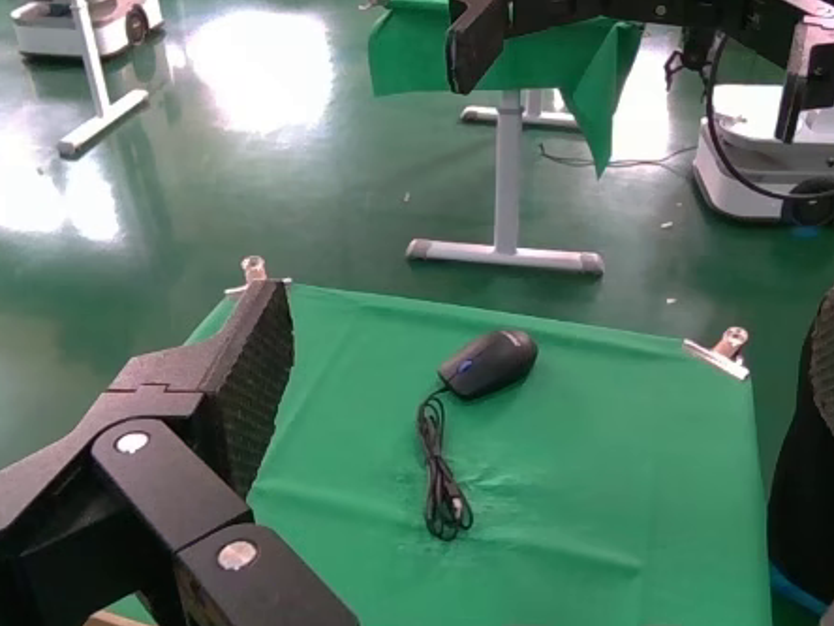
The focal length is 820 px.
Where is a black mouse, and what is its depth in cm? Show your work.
Pixel: (493, 363)
Opposite edges: (446, 385), (534, 341)
Apparent span = sqrt((534 - 446)^2 + (385 - 341)^2) = 98 px
True span ≈ 10.1 cm
Distance = focal length * true span / apparent span = 820 * 10.1 / 98 = 84.5 cm
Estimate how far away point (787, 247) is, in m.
2.397
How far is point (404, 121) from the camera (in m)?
2.999
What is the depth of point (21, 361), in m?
1.837
